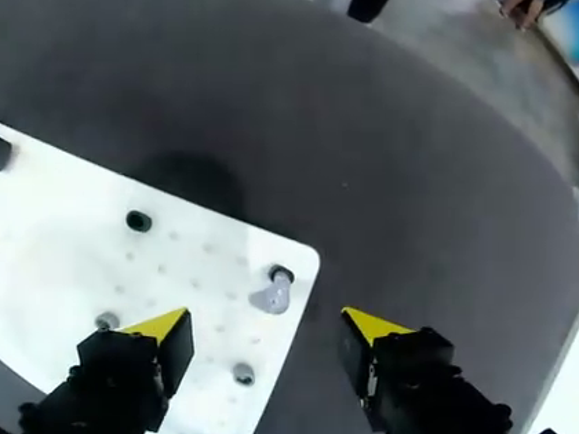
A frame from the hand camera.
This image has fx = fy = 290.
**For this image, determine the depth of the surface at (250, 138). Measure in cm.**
Approx. 16.0 cm.

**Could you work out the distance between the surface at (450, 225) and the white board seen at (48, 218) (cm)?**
Approx. 25.5 cm.

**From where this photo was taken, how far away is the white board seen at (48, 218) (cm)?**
Approx. 12.8 cm.

